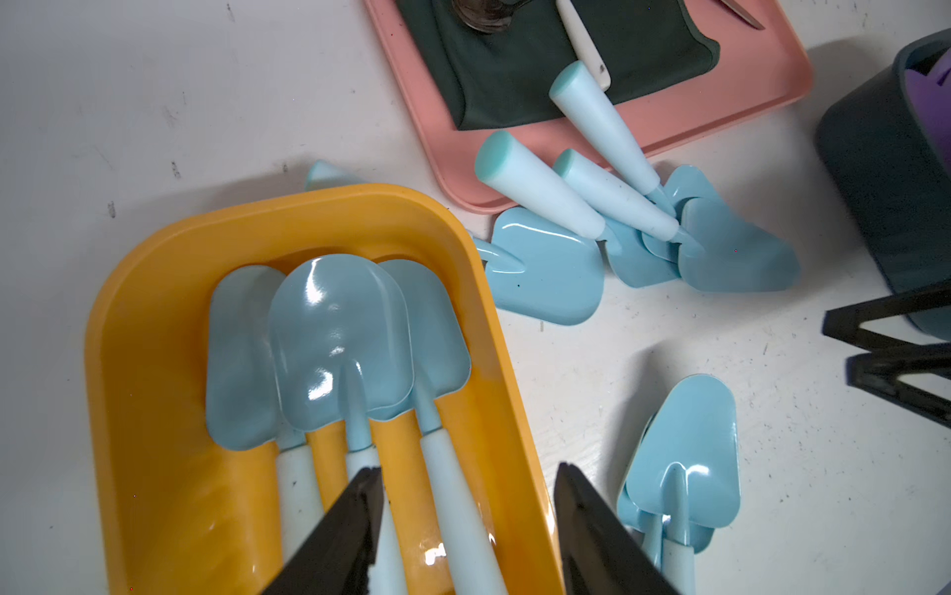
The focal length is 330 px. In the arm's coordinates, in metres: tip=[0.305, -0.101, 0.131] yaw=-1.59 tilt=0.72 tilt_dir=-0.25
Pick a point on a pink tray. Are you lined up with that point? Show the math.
Pink tray: pixel (761, 77)
Going straight down, the gripper lands at: (437, 427)
Offset right in the image ≈ 0.305 m
Offset up in the image ≈ 0.281 m
Image right, in the arm's axes = (cos(yaw), sin(yaw)) = (cos(-1.59), sin(-1.59)) = (-0.019, -1.000)
Image up, in the arm's axes = (-sin(yaw), cos(yaw)) = (1.000, -0.019)
Move = offset right × image right + offset up × image up = 0.305 × (-0.019, -1.000) + 0.281 × (1.000, -0.019) = (0.275, -0.310) m
New position = tip + move = (0.305, -0.101) + (0.275, -0.310) = (0.580, -0.411) m
Distance to move = √(0.275² + (-0.310)²) = 0.414 m
Lined up (within 0.02 m)? 0.414 ≥ 0.02, so no
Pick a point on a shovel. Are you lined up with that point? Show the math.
Shovel: pixel (338, 323)
Going straight down, the gripper lands at: (437, 427)
Offset right in the image ≈ -0.053 m
Offset up in the image ≈ 0.051 m
Image right, in the arm's axes = (cos(yaw), sin(yaw)) = (cos(-1.59), sin(-1.59)) = (-0.019, -1.000)
Image up, in the arm's axes = (-sin(yaw), cos(yaw)) = (1.000, -0.019)
Move = offset right × image right + offset up × image up = -0.053 × (-0.019, -1.000) + 0.051 × (1.000, -0.019) = (0.052, 0.052) m
New position = tip + move = (0.305, -0.101) + (0.052, 0.052) = (0.357, -0.049) m
Distance to move = √(0.052² + 0.052²) = 0.074 m
Lined up (within 0.02 m)? 0.074 ≥ 0.02, so no
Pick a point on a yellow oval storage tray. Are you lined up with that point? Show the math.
Yellow oval storage tray: pixel (186, 494)
Going straight down, the gripper lands at: (437, 427)
Offset right in the image ≈ -0.116 m
Offset up in the image ≈ -0.023 m
Image right, in the arm's axes = (cos(yaw), sin(yaw)) = (cos(-1.59), sin(-1.59)) = (-0.019, -1.000)
Image up, in the arm's axes = (-sin(yaw), cos(yaw)) = (1.000, -0.019)
Move = offset right × image right + offset up × image up = -0.116 × (-0.019, -1.000) + (-0.023) × (1.000, -0.019) = (-0.021, 0.116) m
New position = tip + move = (0.305, -0.101) + (-0.021, 0.116) = (0.284, 0.015) m
Distance to move = √((-0.021)² + 0.116²) = 0.118 m
Lined up (within 0.02 m)? 0.118 ≥ 0.02, so no
